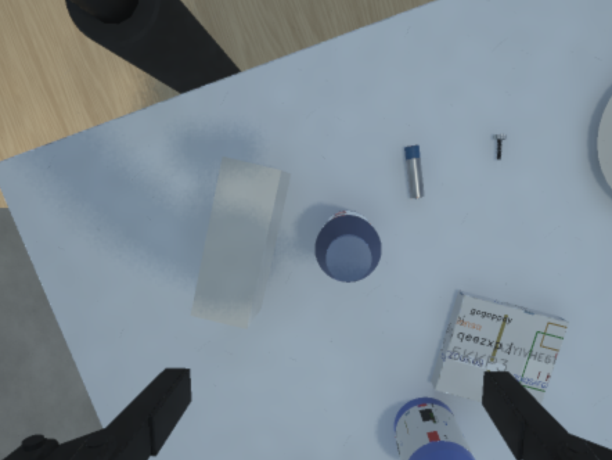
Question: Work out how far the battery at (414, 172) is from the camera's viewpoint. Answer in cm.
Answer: approximately 42.4 cm

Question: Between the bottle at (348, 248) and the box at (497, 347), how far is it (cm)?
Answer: approximately 23.3 cm

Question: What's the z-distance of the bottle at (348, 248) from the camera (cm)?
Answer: approximately 28.8 cm

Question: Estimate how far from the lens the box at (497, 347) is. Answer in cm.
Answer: approximately 42.2 cm

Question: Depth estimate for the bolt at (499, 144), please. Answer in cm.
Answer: approximately 42.1 cm

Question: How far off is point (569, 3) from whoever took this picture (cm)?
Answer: approximately 41.3 cm

